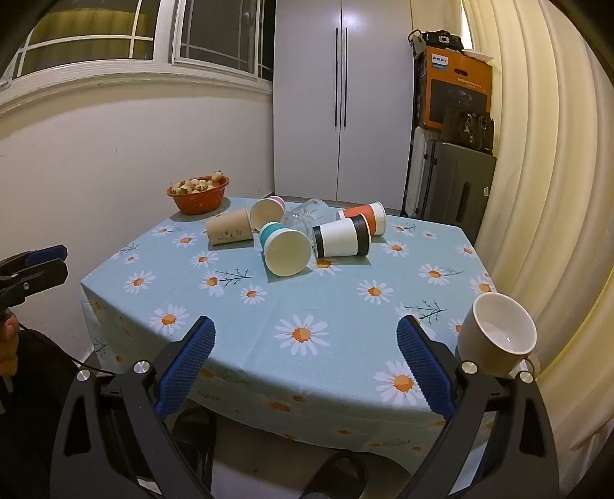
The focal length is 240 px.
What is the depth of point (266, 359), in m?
0.241
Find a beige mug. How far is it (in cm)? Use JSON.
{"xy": [491, 323], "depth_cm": 22.3}
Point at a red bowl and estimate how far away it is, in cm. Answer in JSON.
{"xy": [197, 203], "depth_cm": 55.9}
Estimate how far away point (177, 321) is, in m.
0.280
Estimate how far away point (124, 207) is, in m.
0.647
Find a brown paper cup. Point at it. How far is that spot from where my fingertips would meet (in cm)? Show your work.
Where the fingertips would meet: at (306, 320), depth ≈ 12.9 cm
Brown paper cup: at (226, 227), depth ≈ 42.8 cm
Forward = object depth - fingertip depth = 42.8 - 12.9 = 29.9 cm
Right of the fingertips ≈ -14.7 cm
Down from the fingertips ≈ -8.9 cm
Distance = sqrt(forward^2 + right^2 + down^2) = sqrt(29.9^2 + (-14.7)^2 + (-8.9)^2) = 34.5 cm
